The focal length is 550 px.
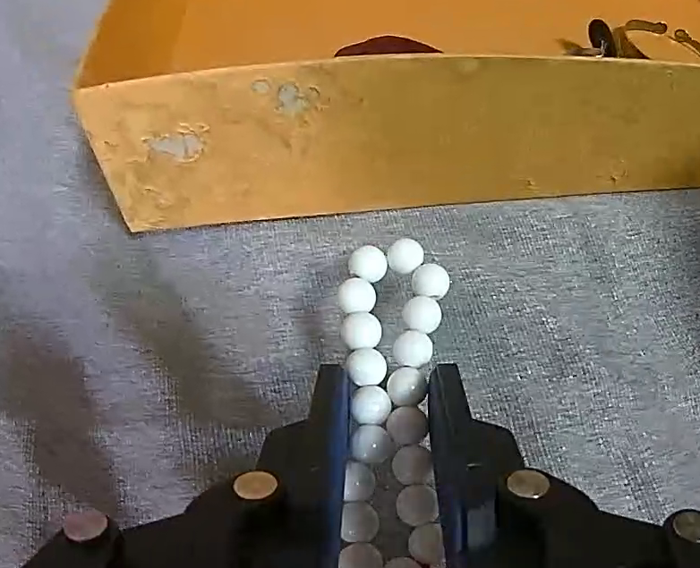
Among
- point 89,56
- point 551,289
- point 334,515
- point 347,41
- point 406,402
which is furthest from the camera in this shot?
point 347,41

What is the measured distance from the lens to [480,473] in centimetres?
8.7

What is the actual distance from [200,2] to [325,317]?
213 millimetres

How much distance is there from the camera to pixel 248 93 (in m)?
0.14

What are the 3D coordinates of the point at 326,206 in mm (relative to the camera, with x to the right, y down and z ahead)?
(-8, -25, 179)

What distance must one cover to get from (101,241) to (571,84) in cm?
16.5

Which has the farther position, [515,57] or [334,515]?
[515,57]

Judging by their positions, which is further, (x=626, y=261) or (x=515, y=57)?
(x=626, y=261)

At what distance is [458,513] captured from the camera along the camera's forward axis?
79 mm

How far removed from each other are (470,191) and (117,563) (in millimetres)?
153

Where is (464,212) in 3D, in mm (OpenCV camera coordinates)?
(39, -24, 184)

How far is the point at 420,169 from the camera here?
6.64 inches

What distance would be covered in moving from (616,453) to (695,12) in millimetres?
311

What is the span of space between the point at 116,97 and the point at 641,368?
171 millimetres

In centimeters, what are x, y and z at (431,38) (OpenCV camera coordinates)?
(3.9, -11.8, 24.4)

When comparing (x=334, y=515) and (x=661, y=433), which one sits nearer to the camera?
(x=334, y=515)

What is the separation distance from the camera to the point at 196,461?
141mm

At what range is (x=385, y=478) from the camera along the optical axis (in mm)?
125

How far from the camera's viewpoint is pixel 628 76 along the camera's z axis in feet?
0.46

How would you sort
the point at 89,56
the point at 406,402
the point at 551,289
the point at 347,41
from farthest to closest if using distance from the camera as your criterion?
the point at 347,41
the point at 551,289
the point at 89,56
the point at 406,402

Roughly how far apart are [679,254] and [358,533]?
0.481ft

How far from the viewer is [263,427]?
147mm

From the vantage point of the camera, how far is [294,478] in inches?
3.37
